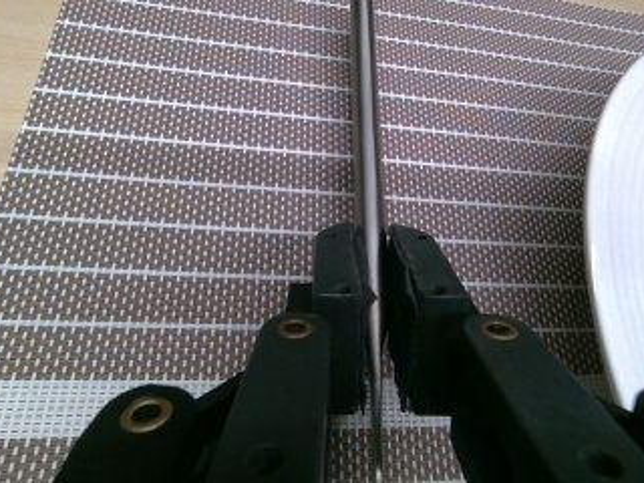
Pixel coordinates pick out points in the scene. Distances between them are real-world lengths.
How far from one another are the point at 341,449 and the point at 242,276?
0.152 ft

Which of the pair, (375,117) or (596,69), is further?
(596,69)

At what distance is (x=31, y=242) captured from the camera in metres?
0.105

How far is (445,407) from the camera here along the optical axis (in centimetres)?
7.9

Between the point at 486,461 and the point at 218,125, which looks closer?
the point at 486,461

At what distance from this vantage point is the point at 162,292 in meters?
0.105

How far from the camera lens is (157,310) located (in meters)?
0.103

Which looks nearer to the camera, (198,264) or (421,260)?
(421,260)

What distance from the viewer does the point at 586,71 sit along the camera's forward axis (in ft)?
0.539

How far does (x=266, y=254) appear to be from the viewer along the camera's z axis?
11.3 centimetres

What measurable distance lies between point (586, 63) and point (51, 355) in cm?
20.0

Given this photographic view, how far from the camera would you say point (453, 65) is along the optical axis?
15.2 centimetres

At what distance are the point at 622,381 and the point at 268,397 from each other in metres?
0.065

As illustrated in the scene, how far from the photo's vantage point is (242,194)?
0.389 feet

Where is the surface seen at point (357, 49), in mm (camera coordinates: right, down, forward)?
(10, -54, 121)

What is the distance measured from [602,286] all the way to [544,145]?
0.246 ft

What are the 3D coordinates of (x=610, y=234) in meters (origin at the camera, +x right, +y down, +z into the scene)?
(0.062, -0.002, 0.092)
